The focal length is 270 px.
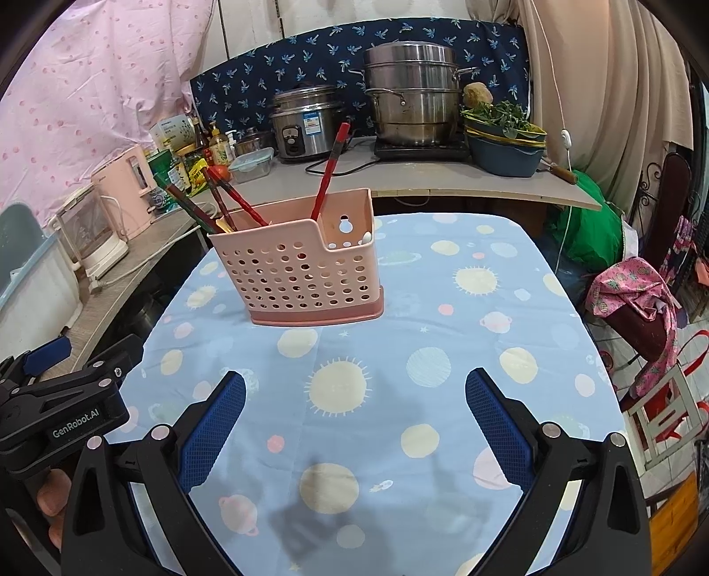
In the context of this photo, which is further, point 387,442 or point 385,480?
point 387,442

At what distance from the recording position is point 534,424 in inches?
2.45

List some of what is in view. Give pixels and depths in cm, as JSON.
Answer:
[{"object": "chopsticks", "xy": [330, 169], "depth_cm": 25.2}]

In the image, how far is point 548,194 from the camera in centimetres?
51.3

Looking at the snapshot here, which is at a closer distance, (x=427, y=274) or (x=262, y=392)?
(x=262, y=392)

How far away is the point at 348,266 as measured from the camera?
0.290 m

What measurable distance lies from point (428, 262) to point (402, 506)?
12.96 inches

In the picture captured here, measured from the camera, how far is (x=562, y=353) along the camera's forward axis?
0.828 ft

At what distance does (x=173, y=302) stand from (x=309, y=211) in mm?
338

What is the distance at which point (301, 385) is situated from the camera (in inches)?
11.17

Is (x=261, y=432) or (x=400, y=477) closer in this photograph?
(x=400, y=477)

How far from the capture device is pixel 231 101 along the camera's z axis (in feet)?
2.940

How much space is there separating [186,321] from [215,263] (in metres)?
0.167

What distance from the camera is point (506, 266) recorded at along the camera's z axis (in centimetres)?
37.8

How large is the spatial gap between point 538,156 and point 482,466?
2.351 feet

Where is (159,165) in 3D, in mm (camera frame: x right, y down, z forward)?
(-611, -408, 614)

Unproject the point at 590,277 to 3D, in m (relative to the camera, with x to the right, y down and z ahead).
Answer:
(0.831, -0.072, 0.712)

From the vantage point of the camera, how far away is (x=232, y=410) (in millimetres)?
86
